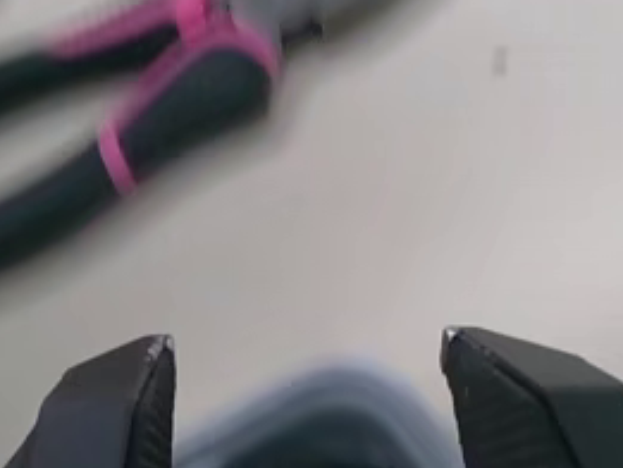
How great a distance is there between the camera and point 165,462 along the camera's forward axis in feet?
0.29

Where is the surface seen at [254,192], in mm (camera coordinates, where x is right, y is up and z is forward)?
(-13, 9, 209)

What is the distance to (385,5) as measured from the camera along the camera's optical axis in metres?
0.23

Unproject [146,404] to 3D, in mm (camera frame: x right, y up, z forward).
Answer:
(-14, -14, 77)

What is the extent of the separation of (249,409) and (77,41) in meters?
0.10

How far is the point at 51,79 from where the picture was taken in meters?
0.22

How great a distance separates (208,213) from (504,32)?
8.2cm

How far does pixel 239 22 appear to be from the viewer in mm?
212

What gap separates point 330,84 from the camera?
0.22 m

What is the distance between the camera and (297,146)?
0.21 m

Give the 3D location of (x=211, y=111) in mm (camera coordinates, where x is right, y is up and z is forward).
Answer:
(-22, 26, 201)

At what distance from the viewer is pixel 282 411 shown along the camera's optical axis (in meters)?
0.16

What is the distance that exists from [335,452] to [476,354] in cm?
6.6

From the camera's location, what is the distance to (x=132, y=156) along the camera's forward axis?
0.649ft

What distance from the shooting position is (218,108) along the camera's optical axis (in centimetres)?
20.2
